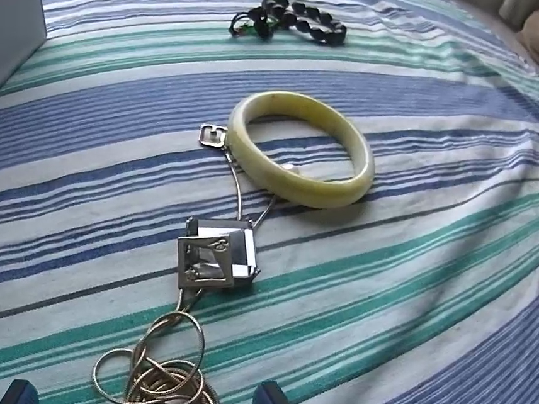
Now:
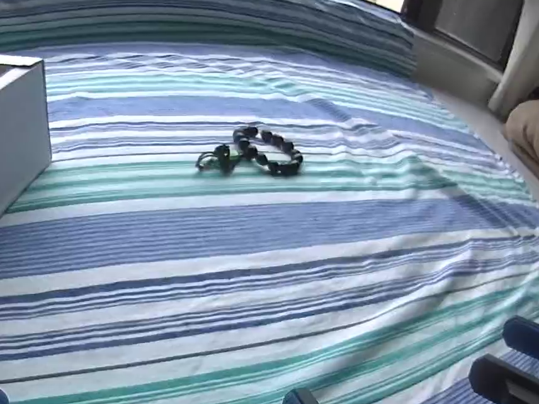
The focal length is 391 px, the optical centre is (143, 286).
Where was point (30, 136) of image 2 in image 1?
[18, 3]
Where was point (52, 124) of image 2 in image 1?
[44, 3]
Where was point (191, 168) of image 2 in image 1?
[223, 34]
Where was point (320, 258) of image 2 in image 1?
[398, 129]
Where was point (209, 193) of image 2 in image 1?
[251, 57]
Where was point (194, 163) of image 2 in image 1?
[225, 29]
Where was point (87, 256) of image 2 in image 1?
[111, 128]
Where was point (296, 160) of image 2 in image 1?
[340, 30]
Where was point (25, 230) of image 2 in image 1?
[22, 110]
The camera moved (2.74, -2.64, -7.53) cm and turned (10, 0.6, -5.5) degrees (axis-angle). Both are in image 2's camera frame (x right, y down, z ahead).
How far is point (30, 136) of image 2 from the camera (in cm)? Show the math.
Match in image 1: (18, 3)
Lens distortion: too large to triangulate
Depth by eye ≈ 28.8 cm
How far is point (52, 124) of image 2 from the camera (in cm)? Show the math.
Match in image 1: (44, 3)
Lens distortion: too large to triangulate
Depth by eye ≈ 37.5 cm
